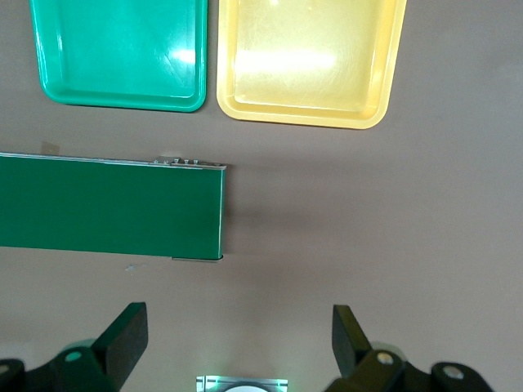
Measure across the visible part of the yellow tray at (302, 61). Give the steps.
Actual span ≈ 26.3 cm
Opposite edges: (218, 59), (394, 64)
Apparent span = sqrt((394 - 218)^2 + (64 - 59)^2) = 176 px
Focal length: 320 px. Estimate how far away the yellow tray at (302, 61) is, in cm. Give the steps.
Depth = focal length * actual span / apparent span = 320 * 26.3 / 176 = 47.8 cm
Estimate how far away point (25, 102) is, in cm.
51.2
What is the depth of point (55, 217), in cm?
49.3
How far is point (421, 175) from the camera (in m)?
0.549
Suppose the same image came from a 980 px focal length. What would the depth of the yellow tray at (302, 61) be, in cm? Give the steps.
Depth = focal length * actual span / apparent span = 980 * 26.3 / 176 = 146.4 cm
